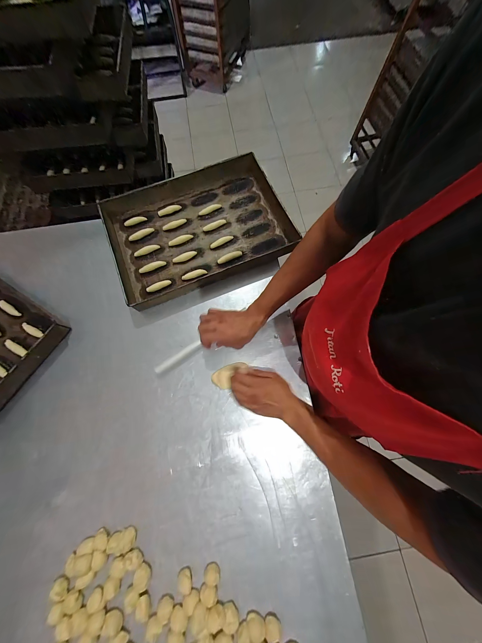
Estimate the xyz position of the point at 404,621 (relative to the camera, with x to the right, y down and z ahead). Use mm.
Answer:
(896, 1638, 1163)

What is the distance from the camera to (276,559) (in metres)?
0.445

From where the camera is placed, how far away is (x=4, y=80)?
20.14 inches

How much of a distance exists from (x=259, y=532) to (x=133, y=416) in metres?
0.382

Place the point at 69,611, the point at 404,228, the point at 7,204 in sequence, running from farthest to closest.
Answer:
1. the point at 7,204
2. the point at 69,611
3. the point at 404,228

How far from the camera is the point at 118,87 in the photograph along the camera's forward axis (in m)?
0.706

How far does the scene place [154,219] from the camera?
676mm

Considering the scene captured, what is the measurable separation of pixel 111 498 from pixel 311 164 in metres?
1.120

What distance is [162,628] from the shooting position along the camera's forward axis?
1.342ft

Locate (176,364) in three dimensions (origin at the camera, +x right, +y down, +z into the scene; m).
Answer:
(-0.167, 0.110, 0.551)

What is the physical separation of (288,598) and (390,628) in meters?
1.446

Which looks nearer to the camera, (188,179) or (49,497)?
(49,497)

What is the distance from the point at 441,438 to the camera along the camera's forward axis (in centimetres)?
17.8

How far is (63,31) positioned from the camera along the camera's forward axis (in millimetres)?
521

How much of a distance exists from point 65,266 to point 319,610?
1010mm

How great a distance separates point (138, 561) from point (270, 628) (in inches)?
11.25

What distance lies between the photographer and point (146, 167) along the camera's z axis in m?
0.834

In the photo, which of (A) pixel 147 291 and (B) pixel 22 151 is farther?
(B) pixel 22 151

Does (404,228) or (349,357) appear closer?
(404,228)

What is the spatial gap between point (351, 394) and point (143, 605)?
0.590 metres

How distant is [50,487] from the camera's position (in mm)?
498

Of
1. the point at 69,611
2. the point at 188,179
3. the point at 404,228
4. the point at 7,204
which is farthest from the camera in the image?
the point at 7,204

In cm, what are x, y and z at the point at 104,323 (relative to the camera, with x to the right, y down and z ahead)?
(-37.9, 0.6, 59.2)
